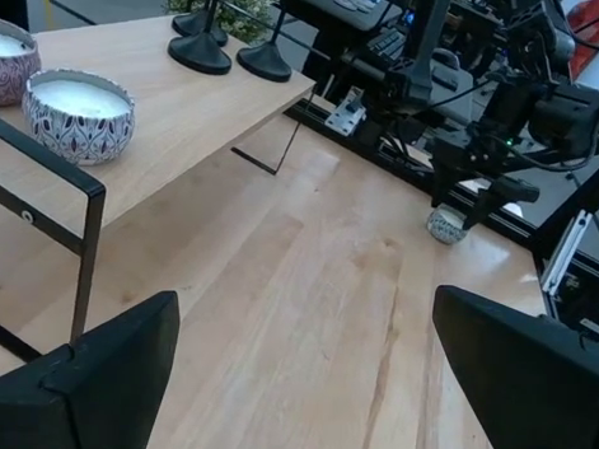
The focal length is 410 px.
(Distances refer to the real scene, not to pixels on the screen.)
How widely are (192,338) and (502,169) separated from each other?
0.480 meters

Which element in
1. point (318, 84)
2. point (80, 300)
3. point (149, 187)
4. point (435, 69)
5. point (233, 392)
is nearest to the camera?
point (80, 300)

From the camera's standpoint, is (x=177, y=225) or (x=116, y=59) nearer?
(x=116, y=59)

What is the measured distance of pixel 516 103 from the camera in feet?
1.839

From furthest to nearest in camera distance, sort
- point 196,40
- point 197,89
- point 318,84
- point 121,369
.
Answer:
point 318,84, point 196,40, point 197,89, point 121,369

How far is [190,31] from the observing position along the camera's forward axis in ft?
1.506

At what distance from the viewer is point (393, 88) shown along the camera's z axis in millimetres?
699

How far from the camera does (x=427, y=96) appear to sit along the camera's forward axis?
0.697 meters

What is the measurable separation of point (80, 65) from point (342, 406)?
14.40 inches

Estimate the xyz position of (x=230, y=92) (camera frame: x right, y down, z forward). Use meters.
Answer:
(-0.068, -0.129, 0.399)

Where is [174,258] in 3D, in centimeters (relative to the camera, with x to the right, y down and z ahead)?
(-12.7, 3.5, 40.8)

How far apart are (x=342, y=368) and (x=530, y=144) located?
1.366ft

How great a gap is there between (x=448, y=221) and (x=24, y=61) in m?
0.580

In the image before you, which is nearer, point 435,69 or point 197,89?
point 197,89

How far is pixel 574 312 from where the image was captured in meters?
0.786

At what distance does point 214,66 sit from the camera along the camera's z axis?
411 millimetres

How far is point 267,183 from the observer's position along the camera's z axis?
1.885 ft

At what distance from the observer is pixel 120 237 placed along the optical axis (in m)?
0.398

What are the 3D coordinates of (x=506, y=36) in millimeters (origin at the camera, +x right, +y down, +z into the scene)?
(268, -245, 559)

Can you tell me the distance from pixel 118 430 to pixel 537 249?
819 millimetres

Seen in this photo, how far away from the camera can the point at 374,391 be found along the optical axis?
1.287 feet

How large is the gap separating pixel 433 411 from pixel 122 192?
1.141 ft

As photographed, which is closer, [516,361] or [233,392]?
[516,361]
